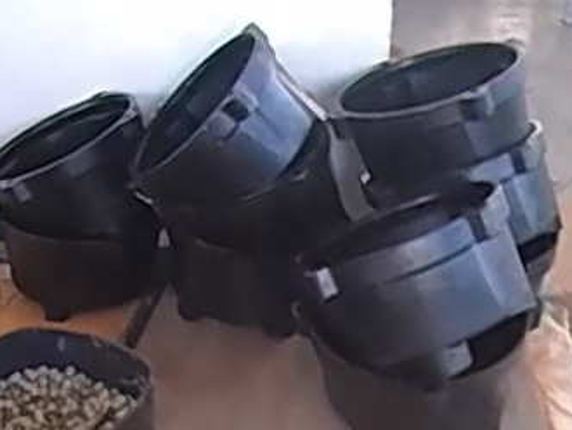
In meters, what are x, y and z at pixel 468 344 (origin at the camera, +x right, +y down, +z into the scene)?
(0.099, 0.070, 0.547)

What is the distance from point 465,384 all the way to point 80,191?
29.1cm

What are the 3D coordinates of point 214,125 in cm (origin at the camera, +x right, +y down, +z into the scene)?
(-4.5, -5.6, 60.8)

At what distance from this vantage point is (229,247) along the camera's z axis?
2.187 feet

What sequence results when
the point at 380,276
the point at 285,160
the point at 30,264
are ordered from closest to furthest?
the point at 380,276
the point at 285,160
the point at 30,264

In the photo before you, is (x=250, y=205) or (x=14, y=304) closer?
(x=250, y=205)

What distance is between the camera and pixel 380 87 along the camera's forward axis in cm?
74.7

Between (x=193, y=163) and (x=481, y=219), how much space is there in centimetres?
19.4

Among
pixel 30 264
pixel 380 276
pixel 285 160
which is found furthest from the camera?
pixel 30 264

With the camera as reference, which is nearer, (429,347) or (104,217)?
(429,347)

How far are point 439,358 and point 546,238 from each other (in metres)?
0.18

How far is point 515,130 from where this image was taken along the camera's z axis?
641mm

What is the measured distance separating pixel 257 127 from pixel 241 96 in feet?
0.08

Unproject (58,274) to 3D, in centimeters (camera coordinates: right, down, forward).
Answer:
(-17.7, 4.7, 75.2)

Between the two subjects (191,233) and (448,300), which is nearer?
(448,300)

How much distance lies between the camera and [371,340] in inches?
21.68

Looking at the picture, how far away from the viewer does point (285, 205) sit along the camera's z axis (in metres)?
0.65

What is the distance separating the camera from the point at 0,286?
770 mm

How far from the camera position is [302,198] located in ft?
2.16

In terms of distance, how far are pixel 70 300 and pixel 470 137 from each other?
0.33 metres

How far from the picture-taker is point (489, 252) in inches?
21.26

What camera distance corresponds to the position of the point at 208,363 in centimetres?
68.2

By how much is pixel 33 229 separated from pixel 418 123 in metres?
0.28
